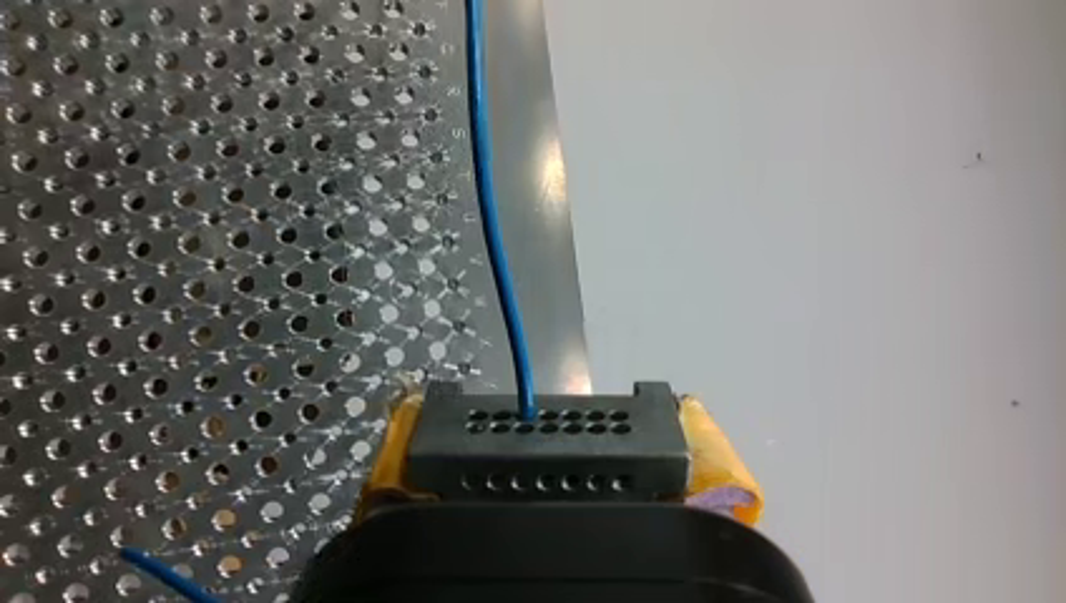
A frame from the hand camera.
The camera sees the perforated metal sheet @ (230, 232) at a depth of 333 mm.
